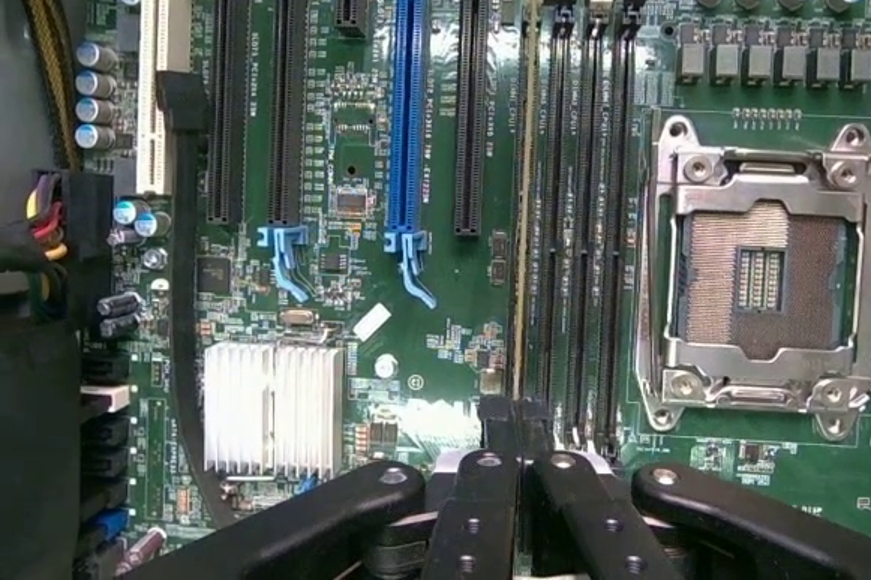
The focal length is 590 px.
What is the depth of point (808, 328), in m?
0.187
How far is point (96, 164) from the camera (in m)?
0.201
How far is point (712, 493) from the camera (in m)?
0.094
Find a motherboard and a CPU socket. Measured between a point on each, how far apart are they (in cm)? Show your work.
Motherboard: pixel (550, 123), depth ≈ 19.0 cm
CPU socket: pixel (765, 239), depth ≈ 18.7 cm
Difference in the image plane ≈ 7.7 cm
Depth difference = 19.0 - 18.7 = 0.3 cm
Total distance = √(difference in the image plane² + depth difference²) = √(7.7² + 0.3²) = 7.7 cm
